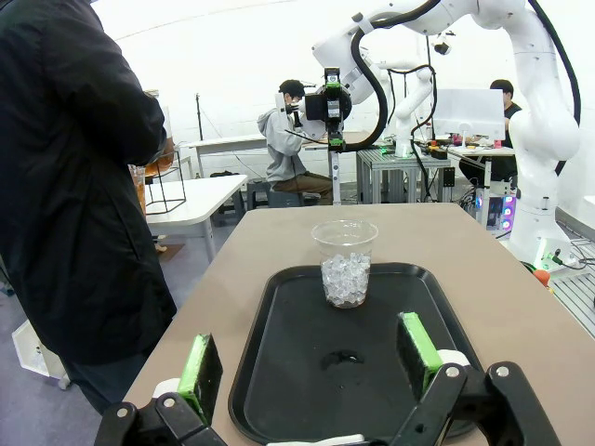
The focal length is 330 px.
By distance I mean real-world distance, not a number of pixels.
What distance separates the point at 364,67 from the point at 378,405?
2.089 ft

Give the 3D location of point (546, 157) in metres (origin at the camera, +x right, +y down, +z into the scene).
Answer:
(0.560, -0.192, 0.622)

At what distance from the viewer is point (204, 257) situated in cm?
286.5

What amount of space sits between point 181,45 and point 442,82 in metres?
3.245

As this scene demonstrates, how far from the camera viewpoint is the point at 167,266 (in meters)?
2.727

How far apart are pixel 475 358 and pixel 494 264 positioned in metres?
0.289

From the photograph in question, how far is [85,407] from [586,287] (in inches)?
74.09

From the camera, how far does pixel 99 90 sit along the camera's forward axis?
0.354 meters

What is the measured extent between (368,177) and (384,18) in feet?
6.917

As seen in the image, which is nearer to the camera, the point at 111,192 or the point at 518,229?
the point at 111,192

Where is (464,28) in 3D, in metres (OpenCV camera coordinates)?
(1.962, -2.605, 3.220)

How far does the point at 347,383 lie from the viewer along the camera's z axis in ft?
1.111

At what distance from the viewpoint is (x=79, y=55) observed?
0.321 m

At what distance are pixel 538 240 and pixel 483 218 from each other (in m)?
2.009

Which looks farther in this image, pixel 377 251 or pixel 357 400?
pixel 377 251

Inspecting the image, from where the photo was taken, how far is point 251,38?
3.489 meters

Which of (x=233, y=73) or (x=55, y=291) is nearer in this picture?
(x=55, y=291)

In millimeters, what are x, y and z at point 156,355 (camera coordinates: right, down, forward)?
(-189, 147, 384)

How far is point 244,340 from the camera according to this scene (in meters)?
0.415

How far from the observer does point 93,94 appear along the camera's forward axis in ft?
1.145

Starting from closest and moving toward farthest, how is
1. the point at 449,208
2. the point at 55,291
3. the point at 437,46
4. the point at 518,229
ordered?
the point at 55,291 < the point at 518,229 < the point at 449,208 < the point at 437,46

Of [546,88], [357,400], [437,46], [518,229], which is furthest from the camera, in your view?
[437,46]

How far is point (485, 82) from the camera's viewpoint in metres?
3.450
